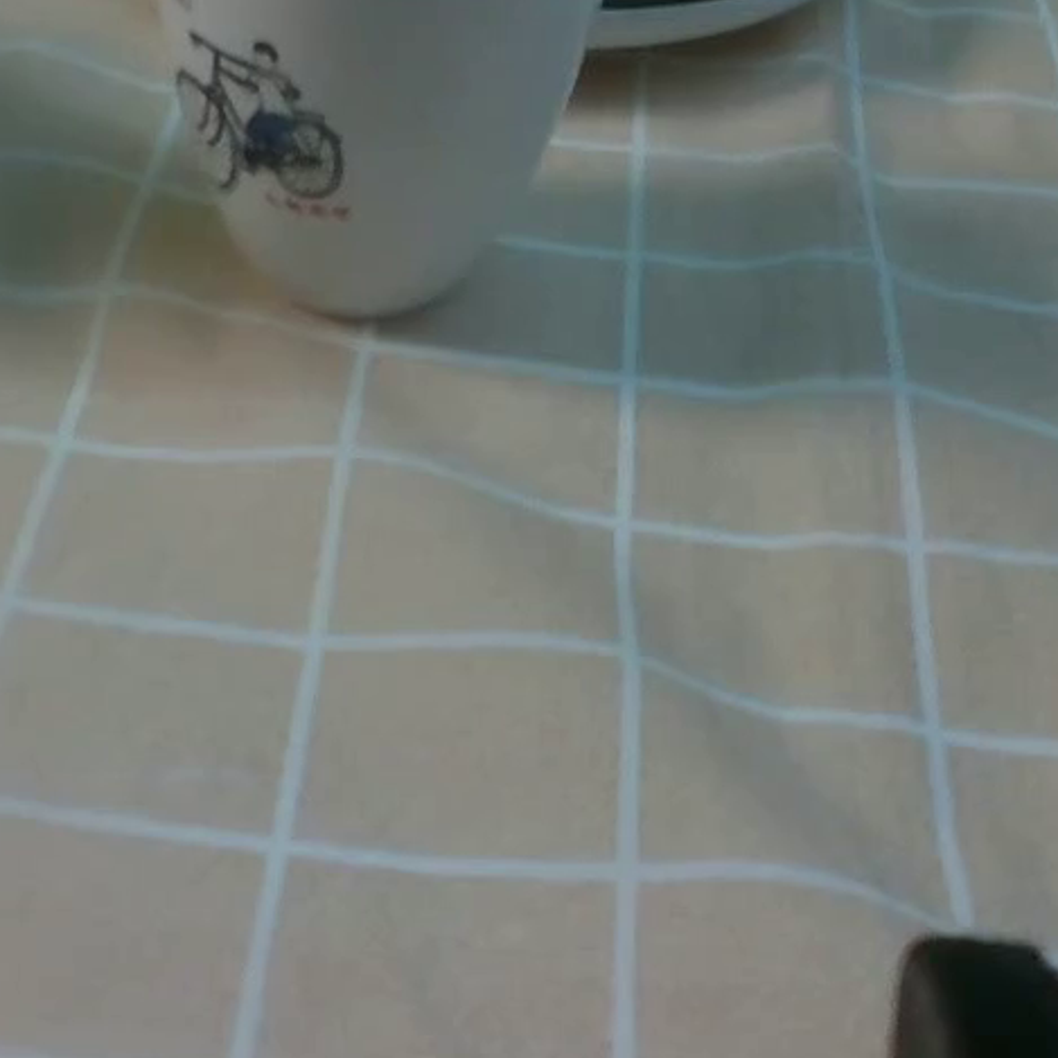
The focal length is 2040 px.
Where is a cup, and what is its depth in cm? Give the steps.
Position in the image: (371, 68)
Opposite edges: (173, 51), (587, 34)
Size in pixels = sqrt((587 - 173)^2 + (51 - 34)^2) = 414 px
Physical size: about 6.8 cm
Distance from the camera = focal length * physical size / size in pixels = 2040 * 6.8 / 414 = 33.5 cm
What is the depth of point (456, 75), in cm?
32.5
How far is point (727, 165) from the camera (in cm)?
42.4
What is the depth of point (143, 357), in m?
0.358
